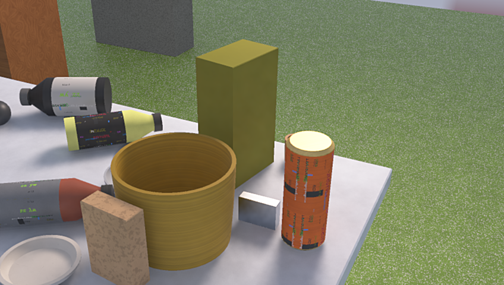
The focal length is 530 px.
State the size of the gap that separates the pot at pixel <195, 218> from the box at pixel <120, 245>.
1.0 centimeters.
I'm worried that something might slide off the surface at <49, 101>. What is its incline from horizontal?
79 degrees.
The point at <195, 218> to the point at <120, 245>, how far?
8.0 centimeters.
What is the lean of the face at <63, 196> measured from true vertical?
44 degrees.
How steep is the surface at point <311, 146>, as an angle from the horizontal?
0 degrees.
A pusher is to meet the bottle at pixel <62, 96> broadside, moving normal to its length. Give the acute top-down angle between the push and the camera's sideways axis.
86 degrees.
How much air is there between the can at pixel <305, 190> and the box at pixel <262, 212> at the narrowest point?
0.9 centimeters.
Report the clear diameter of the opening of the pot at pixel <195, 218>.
13.0 centimeters.
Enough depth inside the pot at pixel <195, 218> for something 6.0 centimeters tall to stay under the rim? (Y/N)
Y.
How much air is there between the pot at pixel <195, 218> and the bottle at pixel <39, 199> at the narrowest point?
2.3 centimeters.
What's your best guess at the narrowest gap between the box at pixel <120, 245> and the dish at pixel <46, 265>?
1.2 centimeters.
